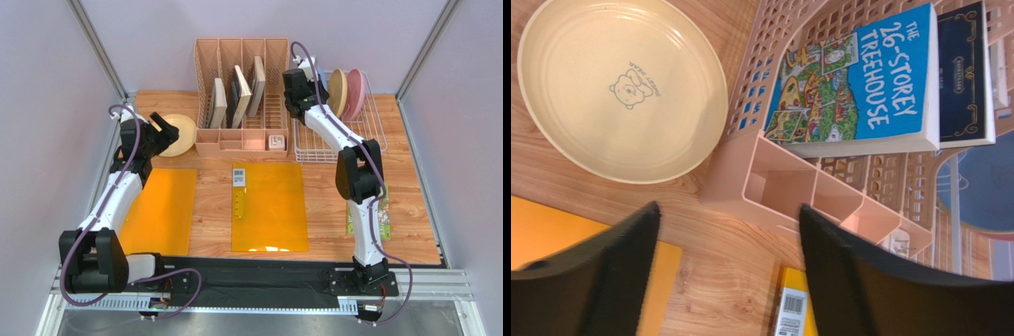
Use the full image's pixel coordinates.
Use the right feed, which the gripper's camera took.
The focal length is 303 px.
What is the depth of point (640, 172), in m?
0.307
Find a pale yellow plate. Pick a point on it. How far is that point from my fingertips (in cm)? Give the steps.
Where the fingertips would meet: at (728, 209), depth: about 14.9 cm
Pale yellow plate: at (624, 84), depth: about 31.1 cm
Forward = object depth - fingertip depth = 31.1 - 14.9 = 16.2 cm
Right of the fingertips: about -10.9 cm
Down from the fingertips: about -10.8 cm
Straight-line distance = sqrt(forward^2 + right^2 + down^2) = sqrt(16.2^2 + (-10.9)^2 + (-10.8)^2) = 22.3 cm
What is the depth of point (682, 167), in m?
0.317
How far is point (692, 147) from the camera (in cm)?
33.7
